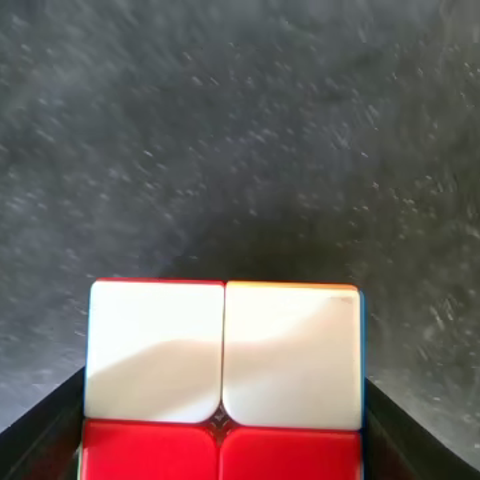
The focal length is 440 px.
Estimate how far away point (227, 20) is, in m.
0.133
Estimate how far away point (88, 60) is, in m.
0.136
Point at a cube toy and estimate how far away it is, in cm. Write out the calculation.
Position in the image: (243, 347)
Endpoints: (86, 379), (363, 379)
Span in pixels = 363 - 86 = 277 px
Real span ≈ 5.1 cm
Depth = focal length · real span / span in pixels = 440 · 5.1 / 277 = 8.1 cm
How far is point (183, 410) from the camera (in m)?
0.079
